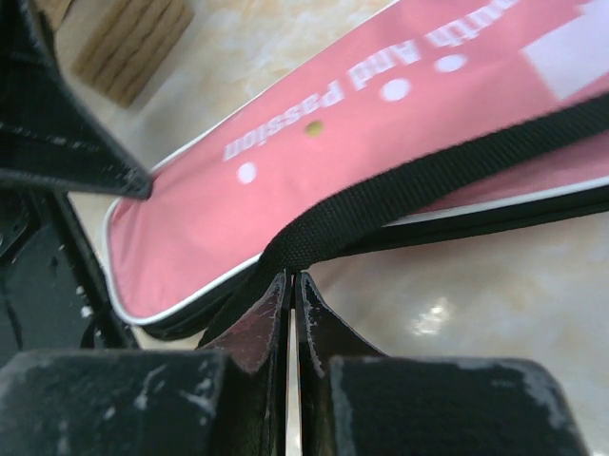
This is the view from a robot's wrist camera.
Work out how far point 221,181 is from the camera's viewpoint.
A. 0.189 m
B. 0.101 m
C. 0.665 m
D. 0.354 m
A. 0.189 m

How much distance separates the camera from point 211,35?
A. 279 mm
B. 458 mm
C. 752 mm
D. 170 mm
A. 279 mm

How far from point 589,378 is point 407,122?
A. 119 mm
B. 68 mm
A. 119 mm

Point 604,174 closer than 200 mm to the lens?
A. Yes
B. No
A. Yes

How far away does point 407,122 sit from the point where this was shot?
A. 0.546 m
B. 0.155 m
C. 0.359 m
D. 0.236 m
B. 0.155 m

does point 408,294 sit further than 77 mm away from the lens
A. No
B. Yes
B. Yes

